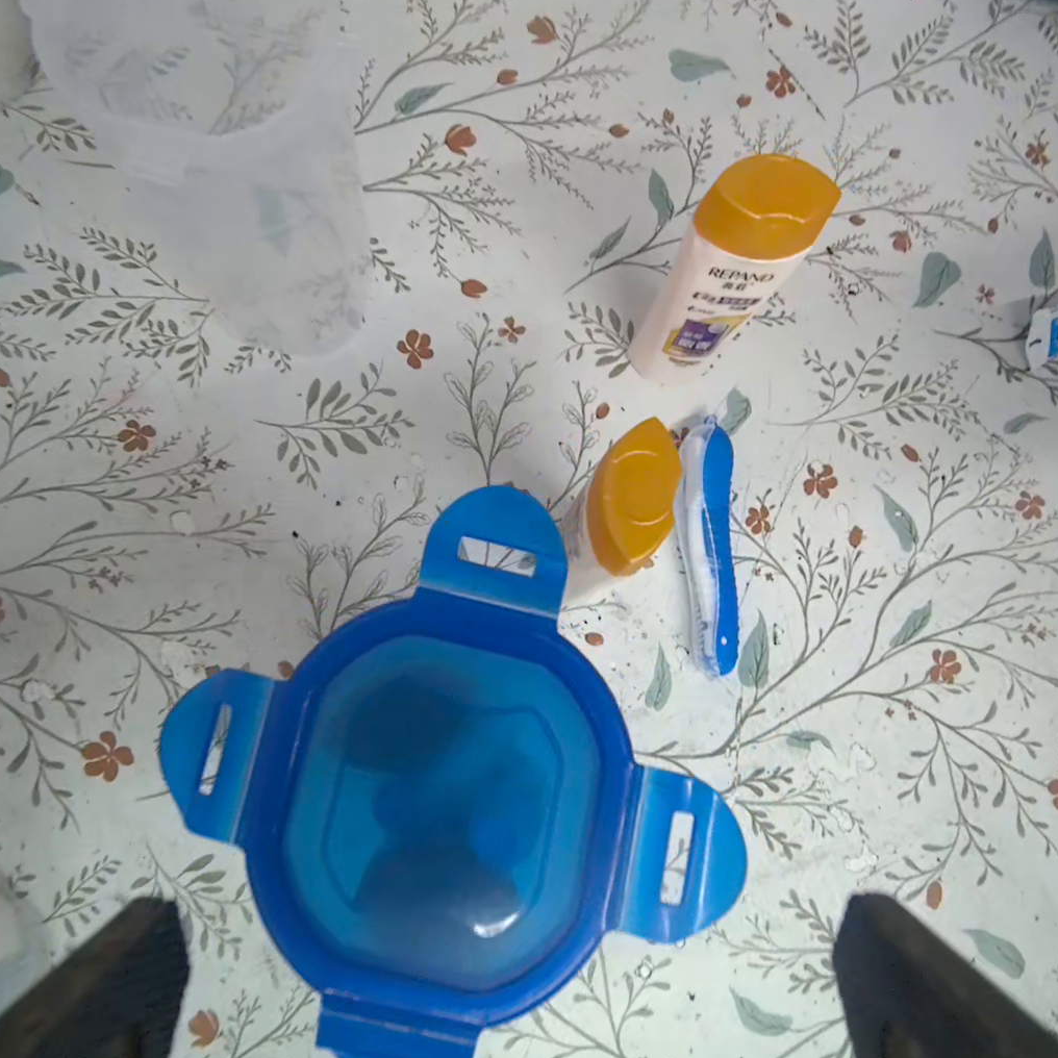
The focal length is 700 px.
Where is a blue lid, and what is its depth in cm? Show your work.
Pixel: (435, 803)
Edge pixels: (259, 909), (610, 696)
Span in pixels = √((610 - 259)² + (909 - 696)²) = 411 px
True span ≈ 8.3 cm
Distance from the camera = focal length × true span / span in pixels = 700 × 8.3 / 411 = 14.1 cm
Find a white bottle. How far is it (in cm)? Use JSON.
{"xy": [769, 204], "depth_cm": 22.2}
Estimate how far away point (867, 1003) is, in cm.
8.7
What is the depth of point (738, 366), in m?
0.333
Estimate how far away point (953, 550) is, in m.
0.326
